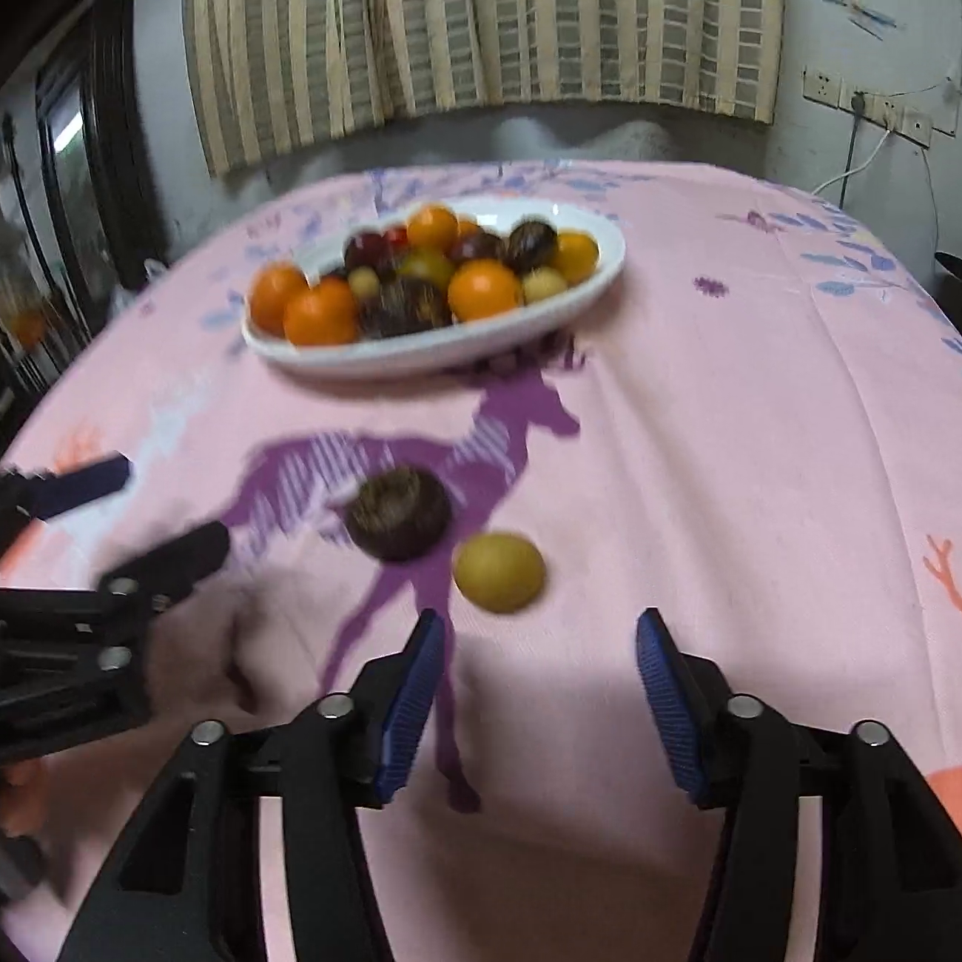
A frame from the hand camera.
Operator: How far does the dark round fruit at (401, 512) lie from the point of view of this shot? Answer in a sentence.
Robot: The scene depth at the dark round fruit at (401, 512) is 14.8 centimeters.
Operator: How wide do my fingers need to spread to hold the small yellow fruit at (500, 569)? Answer in a sentence.
Robot: For the small yellow fruit at (500, 569), the width is 2.9 centimeters.
Operator: Estimate how far the white oval plate at (455, 345) lies from the small yellow fruit at (500, 569) in the physical scene. Answer in a sentence.
Robot: The Euclidean distance from the small yellow fruit at (500, 569) to the white oval plate at (455, 345) measures 10.8 centimeters.
